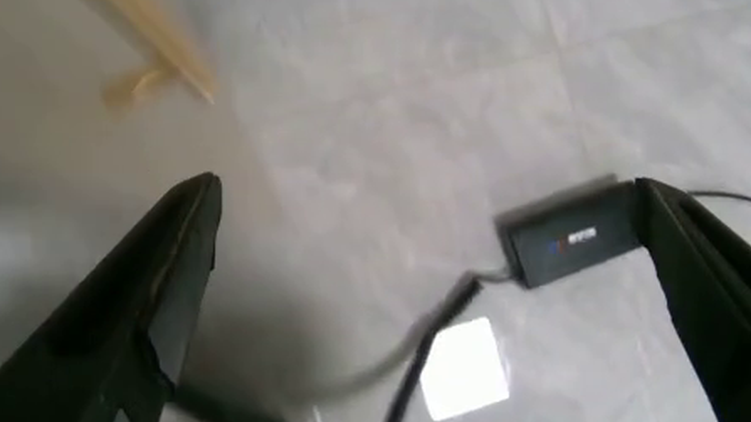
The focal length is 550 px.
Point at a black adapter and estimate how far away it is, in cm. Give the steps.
Location: (565, 232)
Edge pixels: (561, 194), (588, 266)
Size in the image = sqrt((588 - 561)**2 + (266 - 194)**2) = 77 px
Real size ~ 10.9 cm
Distance = focal length * real size / size in the image = 550 * 10.9 / 77 = 77.9 cm
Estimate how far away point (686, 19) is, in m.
0.83
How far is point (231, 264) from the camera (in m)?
0.76
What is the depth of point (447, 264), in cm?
78.3
